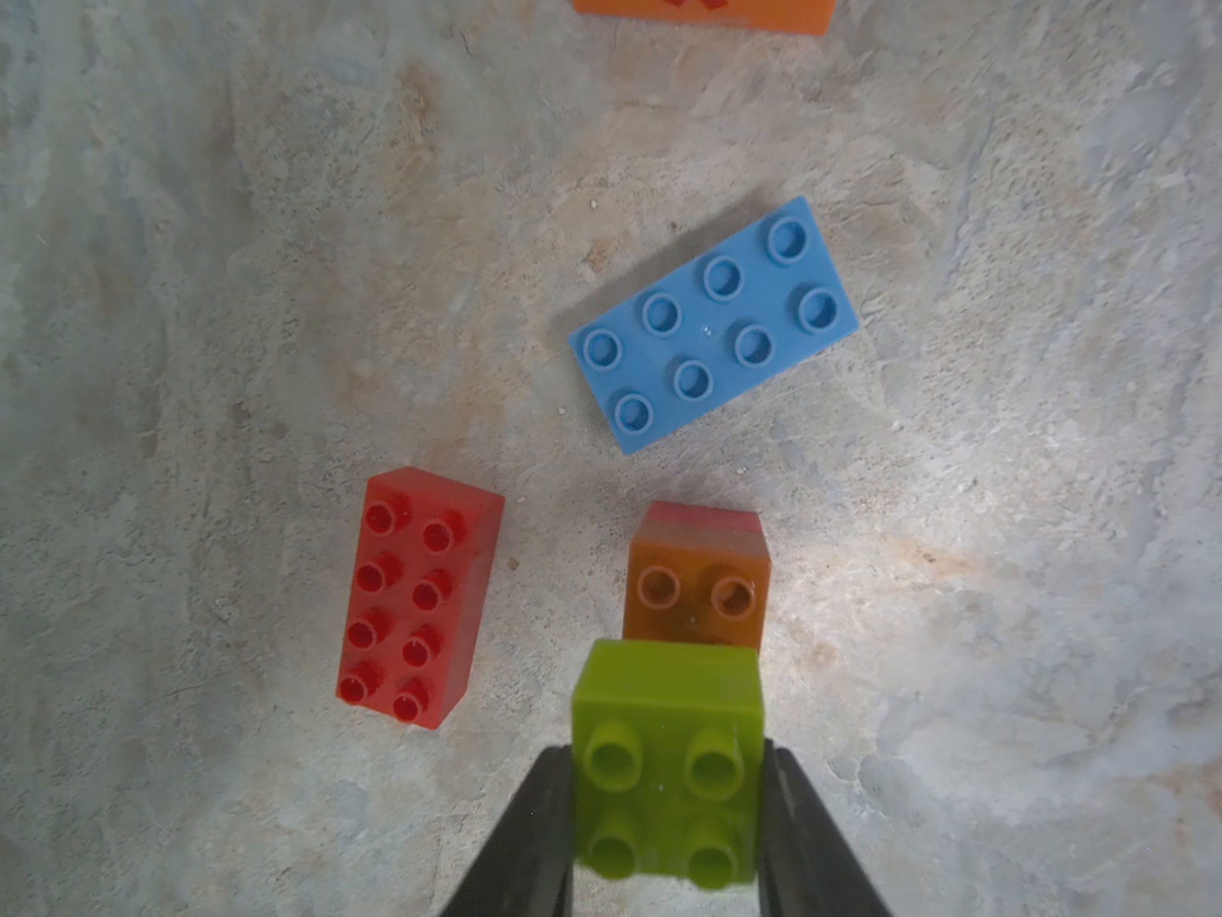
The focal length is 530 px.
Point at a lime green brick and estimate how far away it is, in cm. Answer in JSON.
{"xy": [664, 701], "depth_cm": 8.4}
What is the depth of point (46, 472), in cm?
16.5
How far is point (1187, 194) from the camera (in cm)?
12.4
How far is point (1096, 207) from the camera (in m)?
0.127
